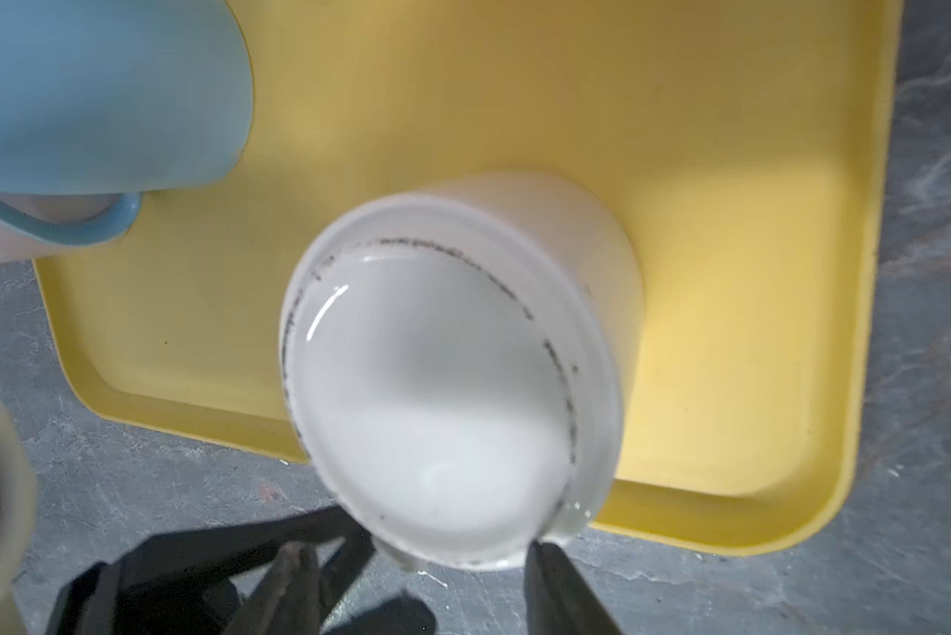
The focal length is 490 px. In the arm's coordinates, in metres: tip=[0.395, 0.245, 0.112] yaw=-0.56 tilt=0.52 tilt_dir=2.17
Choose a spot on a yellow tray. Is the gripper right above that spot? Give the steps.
Yellow tray: at (724, 231)
Spot straight below the gripper: (452, 511)
Error right in the picture ≈ 0.049 m
Error up in the picture ≈ 0.051 m
Picture right, in the arm's axes = (cos(yaw), sin(yaw)) = (cos(-0.56), sin(-0.56)) = (0.847, -0.531)
Picture up, in the arm's axes = (-sin(yaw), cos(yaw)) = (0.531, 0.847)
Move = error right · picture right + error up · picture up = 0.049 · (0.847, -0.531) + 0.051 · (0.531, 0.847) = (0.069, 0.017) m
Target = tip + move = (0.395, 0.245) + (0.069, 0.017) = (0.464, 0.262) m
Distance to move = √(0.069² + 0.017²) = 0.071 m
Lined up (within 0.02 m)? 0.071 ≥ 0.02, so no
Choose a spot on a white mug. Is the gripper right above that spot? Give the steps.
White mug: at (441, 398)
Spot straight below the gripper: (452, 511)
Error right in the picture ≈ -0.003 m
Error up in the picture ≈ 0.025 m
Picture right, in the arm's axes = (cos(yaw), sin(yaw)) = (cos(-0.56), sin(-0.56)) = (0.847, -0.531)
Picture up, in the arm's axes = (-sin(yaw), cos(yaw)) = (0.531, 0.847)
Move = error right · picture right + error up · picture up = -0.003 · (0.847, -0.531) + 0.025 · (0.531, 0.847) = (0.011, 0.023) m
Target = tip + move = (0.395, 0.245) + (0.011, 0.023) = (0.406, 0.268) m
Distance to move = √(0.011² + 0.023²) = 0.025 m
Lined up (within 0.02 m)? 0.025 ≥ 0.02, so no
